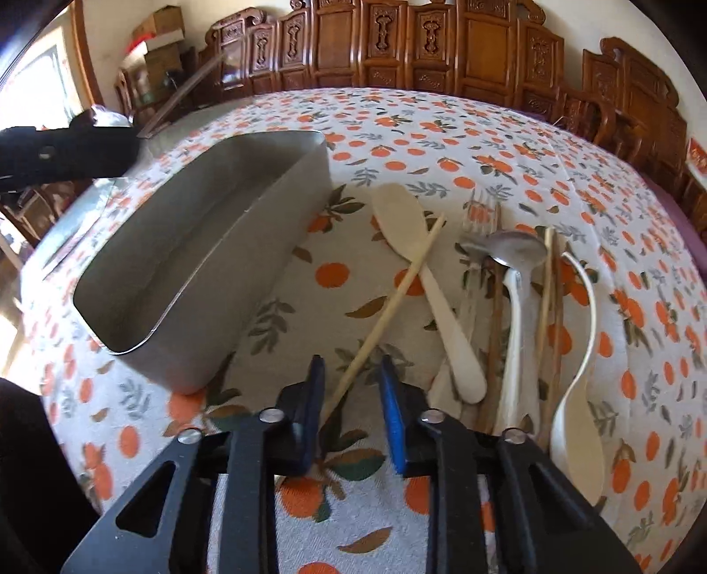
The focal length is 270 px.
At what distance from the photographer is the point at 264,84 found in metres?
1.126

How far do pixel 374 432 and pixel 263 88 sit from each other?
1.699m

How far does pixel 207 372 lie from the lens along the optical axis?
0.125 metres

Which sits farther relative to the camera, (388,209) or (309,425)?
(388,209)

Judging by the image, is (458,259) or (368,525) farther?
(458,259)

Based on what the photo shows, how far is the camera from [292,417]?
0.260 ft

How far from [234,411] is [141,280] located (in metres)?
0.140

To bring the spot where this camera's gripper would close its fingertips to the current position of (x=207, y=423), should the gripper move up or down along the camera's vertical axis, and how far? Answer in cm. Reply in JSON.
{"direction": "down", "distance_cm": 2.9}

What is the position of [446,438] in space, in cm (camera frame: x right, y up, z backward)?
(2.7, -3.9, -6.6)

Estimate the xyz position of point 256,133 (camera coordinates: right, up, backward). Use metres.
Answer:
(-0.088, 0.152, -0.207)

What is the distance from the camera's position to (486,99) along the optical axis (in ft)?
2.676

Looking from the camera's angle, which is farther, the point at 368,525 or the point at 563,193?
the point at 563,193

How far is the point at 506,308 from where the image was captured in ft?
0.470

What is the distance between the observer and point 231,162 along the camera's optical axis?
8.88 inches

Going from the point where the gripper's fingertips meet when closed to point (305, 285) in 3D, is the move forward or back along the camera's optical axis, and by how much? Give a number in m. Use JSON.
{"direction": "forward", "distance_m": 0.036}

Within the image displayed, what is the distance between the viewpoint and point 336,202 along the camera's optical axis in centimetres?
21.4

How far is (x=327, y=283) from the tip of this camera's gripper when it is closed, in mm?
59

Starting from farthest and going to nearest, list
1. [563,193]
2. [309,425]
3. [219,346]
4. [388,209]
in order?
[563,193], [388,209], [219,346], [309,425]

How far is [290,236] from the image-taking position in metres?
0.173

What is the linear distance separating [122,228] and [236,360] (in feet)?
0.454

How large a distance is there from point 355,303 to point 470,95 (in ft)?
3.977

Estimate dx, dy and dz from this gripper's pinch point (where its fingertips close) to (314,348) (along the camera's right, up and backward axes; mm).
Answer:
(-20, 10, -10)

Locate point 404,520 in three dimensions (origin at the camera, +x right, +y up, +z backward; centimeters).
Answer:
(2.2, -9.5, -8.6)

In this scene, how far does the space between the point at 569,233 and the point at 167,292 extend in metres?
0.335

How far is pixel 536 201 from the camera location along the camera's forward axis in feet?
0.676

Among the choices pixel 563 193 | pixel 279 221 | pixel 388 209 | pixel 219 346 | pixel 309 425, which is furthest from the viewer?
pixel 563 193

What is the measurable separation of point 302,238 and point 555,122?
120.9 centimetres
